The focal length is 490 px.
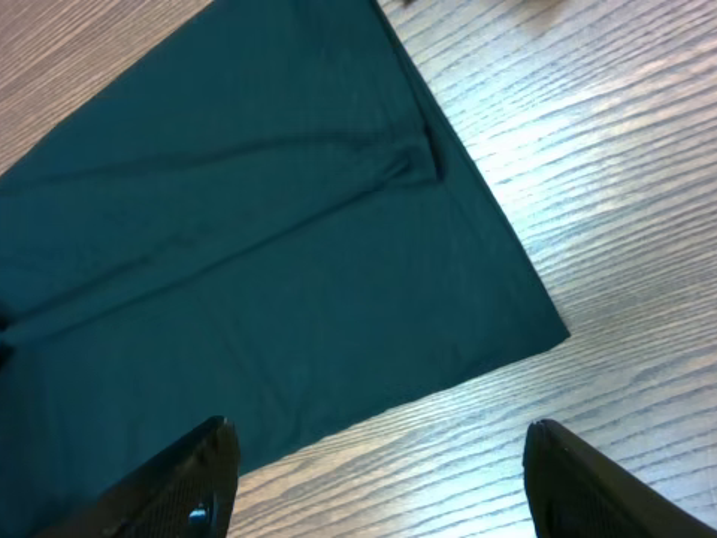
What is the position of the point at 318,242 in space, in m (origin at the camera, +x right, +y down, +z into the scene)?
(-0.026, -0.018, 0.338)

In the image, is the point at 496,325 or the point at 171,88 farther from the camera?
the point at 171,88

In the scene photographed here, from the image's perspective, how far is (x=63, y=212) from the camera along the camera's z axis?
411mm

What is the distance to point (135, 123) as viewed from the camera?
0.38 meters

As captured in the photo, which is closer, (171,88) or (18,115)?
(171,88)

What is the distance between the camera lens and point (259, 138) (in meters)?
0.35

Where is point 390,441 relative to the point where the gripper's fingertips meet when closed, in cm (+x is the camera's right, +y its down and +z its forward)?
(1.9, 8.3, 23.5)

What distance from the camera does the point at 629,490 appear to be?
0.204 ft

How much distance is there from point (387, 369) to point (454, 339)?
0.166 feet

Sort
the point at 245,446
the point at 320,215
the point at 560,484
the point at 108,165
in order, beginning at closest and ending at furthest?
the point at 560,484
the point at 320,215
the point at 245,446
the point at 108,165

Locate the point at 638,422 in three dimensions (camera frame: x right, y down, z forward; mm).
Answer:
(166, 90, 277)

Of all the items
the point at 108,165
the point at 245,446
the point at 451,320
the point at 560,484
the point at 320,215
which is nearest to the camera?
the point at 560,484

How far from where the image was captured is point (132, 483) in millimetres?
67

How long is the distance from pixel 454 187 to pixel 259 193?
0.459ft

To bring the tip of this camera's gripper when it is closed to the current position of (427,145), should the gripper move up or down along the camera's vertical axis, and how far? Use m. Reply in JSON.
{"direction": "up", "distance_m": 0.113}

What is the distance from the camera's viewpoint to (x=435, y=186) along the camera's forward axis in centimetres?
30.9

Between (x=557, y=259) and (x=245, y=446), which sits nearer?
(x=557, y=259)

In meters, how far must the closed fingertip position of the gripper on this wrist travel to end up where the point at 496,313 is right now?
0.22

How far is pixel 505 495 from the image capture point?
0.31 m

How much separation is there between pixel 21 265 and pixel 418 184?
35.2 centimetres

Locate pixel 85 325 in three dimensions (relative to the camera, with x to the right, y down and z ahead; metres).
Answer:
(-0.227, 0.047, 0.414)

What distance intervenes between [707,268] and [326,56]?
26.8 cm

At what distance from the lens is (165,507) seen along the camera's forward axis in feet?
0.22

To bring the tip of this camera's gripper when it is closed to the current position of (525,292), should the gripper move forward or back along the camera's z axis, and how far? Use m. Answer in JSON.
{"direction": "forward", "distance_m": 0.199}

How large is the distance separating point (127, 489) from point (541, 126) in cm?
28.5

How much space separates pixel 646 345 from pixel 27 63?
520 millimetres

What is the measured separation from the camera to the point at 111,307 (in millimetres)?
402
